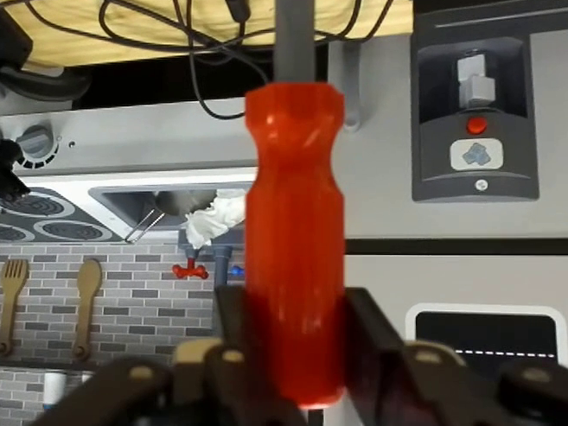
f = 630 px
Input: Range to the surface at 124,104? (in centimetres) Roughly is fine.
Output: 77 centimetres.
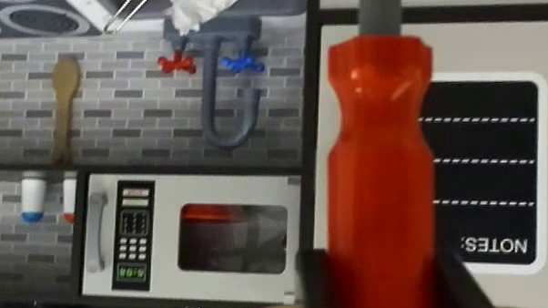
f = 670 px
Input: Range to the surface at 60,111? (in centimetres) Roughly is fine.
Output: 101 centimetres.
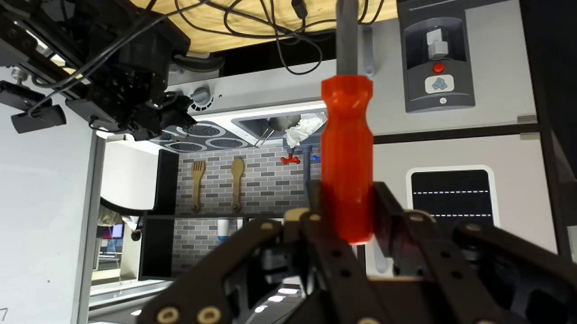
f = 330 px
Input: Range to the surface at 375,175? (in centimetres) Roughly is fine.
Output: 61 centimetres.
